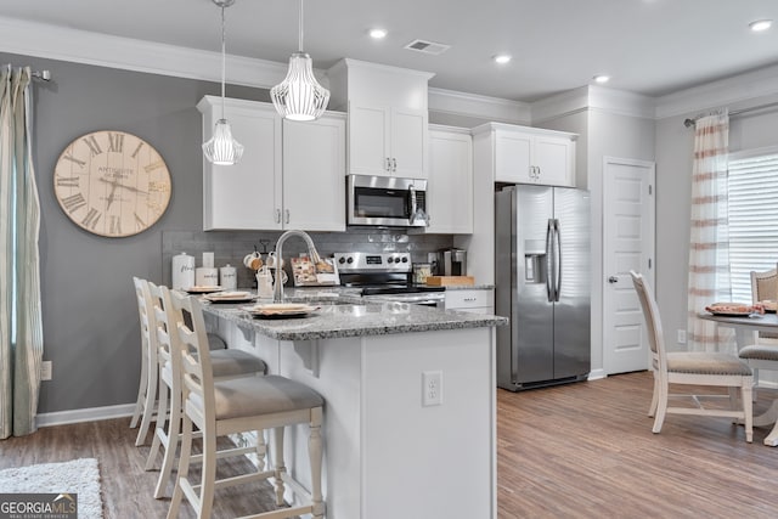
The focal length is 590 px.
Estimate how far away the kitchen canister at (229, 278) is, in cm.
440.6
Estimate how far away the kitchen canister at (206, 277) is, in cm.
429.3
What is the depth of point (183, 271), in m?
4.234
